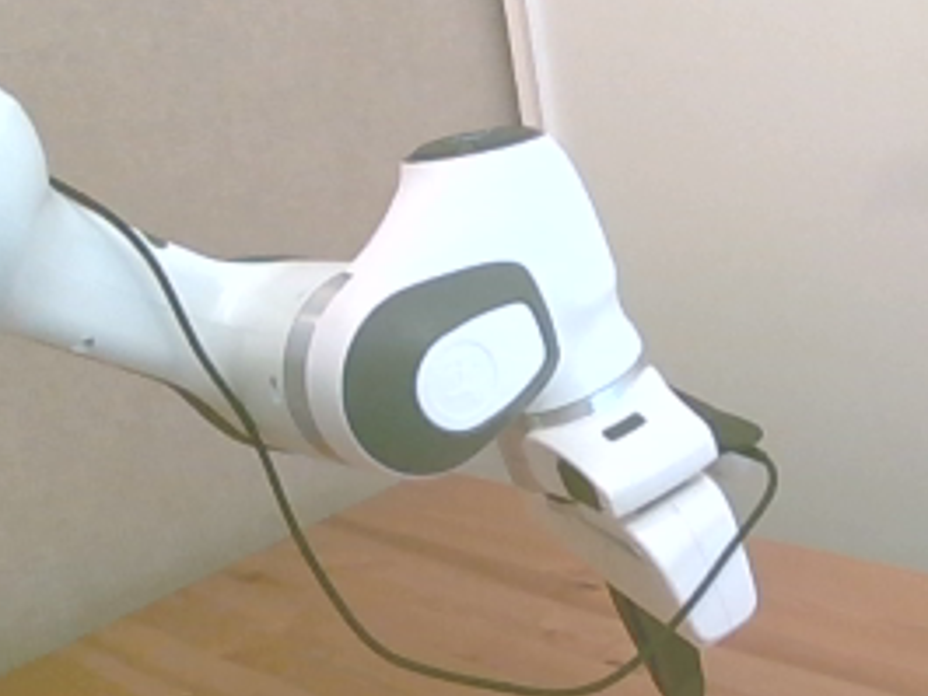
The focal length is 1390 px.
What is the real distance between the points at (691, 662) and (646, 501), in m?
0.16
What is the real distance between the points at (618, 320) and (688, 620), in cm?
14.7
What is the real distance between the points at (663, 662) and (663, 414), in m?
0.16
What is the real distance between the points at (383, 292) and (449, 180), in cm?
6.4
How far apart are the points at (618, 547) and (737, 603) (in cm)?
7.4
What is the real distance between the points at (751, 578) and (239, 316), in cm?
27.1
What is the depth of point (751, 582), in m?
0.66
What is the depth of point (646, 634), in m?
0.76
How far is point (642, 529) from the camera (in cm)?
64.2
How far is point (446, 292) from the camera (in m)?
0.60
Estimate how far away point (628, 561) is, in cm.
69.6
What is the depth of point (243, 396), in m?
0.65
